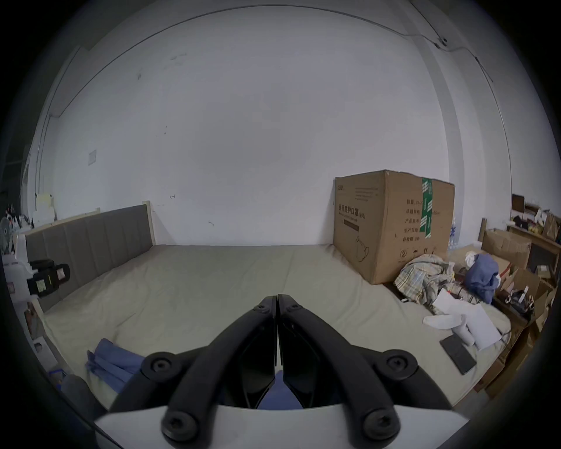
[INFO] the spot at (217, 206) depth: 115.7 cm
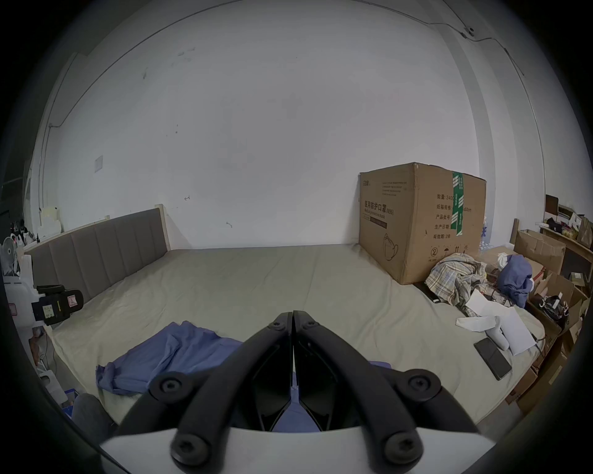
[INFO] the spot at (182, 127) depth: 97.5 cm
